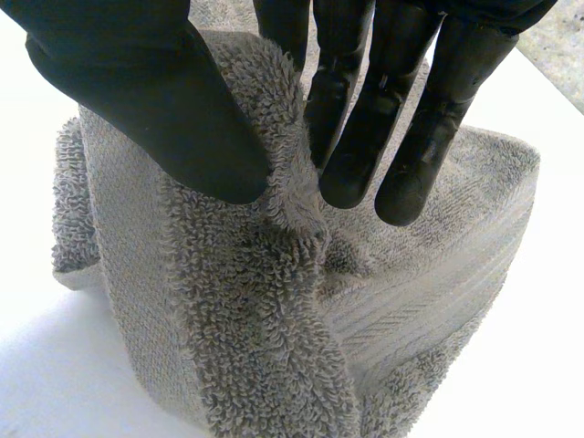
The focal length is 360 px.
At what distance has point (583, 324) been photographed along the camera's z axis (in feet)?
1.22

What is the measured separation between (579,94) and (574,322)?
37.4 cm

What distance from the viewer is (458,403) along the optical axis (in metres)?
0.30

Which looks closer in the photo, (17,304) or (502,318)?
(17,304)

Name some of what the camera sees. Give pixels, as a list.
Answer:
- towel (247, 302)

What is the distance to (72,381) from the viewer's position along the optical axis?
0.712 ft

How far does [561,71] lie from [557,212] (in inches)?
10.61

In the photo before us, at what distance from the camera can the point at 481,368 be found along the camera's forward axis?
1.035ft

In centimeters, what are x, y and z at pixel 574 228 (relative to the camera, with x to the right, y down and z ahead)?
(34.1, 1.5, 42.5)

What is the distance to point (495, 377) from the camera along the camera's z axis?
317mm

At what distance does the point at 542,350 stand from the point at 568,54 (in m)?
0.46

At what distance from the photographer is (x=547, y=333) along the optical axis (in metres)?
0.35

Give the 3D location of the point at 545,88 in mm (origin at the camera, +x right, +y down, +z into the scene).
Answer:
(394, -197, 547)

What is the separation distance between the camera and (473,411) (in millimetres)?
299

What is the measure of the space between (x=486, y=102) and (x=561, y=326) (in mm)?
286

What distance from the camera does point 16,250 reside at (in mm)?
234

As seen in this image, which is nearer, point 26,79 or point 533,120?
point 26,79

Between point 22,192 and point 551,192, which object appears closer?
point 22,192
